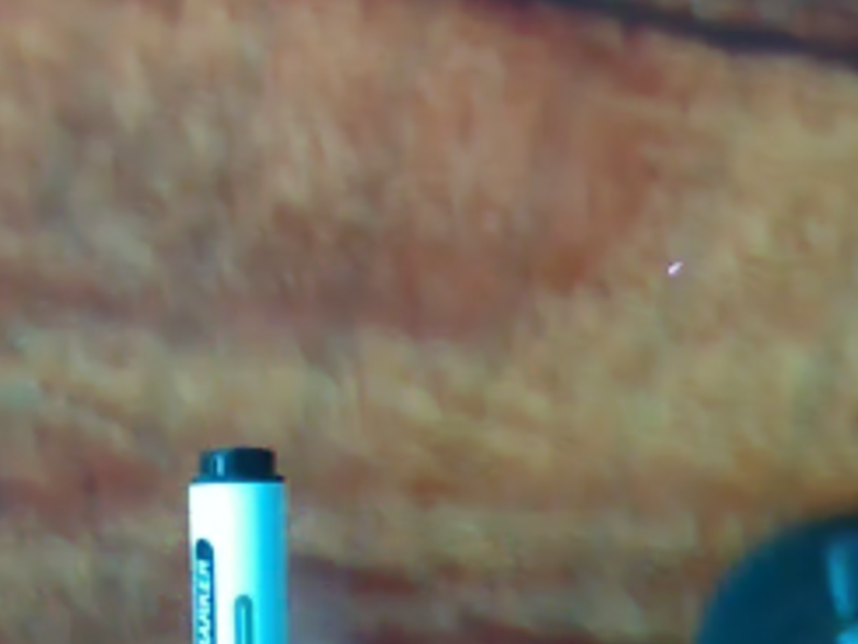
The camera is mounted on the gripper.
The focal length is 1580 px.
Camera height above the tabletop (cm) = 41.0
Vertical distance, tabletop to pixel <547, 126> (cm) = 0.0
